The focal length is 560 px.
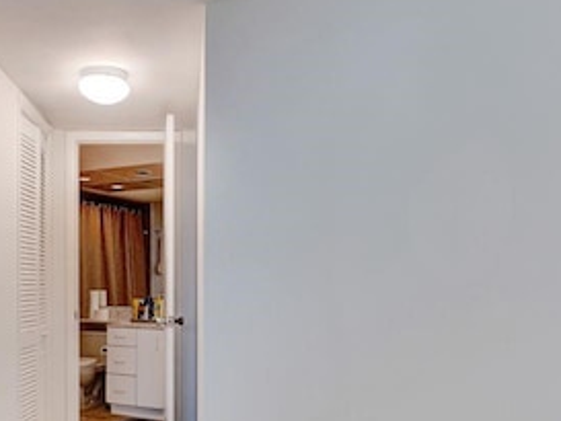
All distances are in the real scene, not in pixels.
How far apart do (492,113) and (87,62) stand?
5.85 feet

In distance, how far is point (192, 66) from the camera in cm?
281

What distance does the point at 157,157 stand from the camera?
14.8 feet

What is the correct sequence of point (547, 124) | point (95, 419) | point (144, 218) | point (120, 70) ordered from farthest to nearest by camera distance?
point (144, 218) > point (95, 419) > point (120, 70) > point (547, 124)

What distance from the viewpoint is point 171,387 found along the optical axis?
9.50 feet

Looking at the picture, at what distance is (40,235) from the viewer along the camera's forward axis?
3314mm

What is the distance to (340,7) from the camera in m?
2.00

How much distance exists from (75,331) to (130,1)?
237 cm

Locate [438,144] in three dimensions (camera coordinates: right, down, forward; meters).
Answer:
(0.46, -0.18, 1.83)

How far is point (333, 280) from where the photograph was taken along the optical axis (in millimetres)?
1875

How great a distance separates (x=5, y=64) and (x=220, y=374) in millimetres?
1795

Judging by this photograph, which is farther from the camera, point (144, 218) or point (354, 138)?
point (144, 218)

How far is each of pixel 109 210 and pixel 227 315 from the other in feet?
14.8

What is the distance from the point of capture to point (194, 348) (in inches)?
145

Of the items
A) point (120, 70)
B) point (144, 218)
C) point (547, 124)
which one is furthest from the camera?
point (144, 218)

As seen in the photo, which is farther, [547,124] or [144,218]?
[144,218]

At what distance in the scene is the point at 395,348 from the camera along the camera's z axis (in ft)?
5.84

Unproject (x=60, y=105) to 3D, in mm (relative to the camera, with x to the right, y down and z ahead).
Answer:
(-1302, -601, 3263)

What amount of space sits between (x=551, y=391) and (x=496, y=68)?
36.8 inches

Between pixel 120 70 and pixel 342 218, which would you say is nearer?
pixel 342 218

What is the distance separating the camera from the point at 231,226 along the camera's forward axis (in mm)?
2026

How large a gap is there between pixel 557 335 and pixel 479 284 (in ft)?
0.79

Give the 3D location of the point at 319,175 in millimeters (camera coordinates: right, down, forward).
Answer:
(116, -103, 1942)
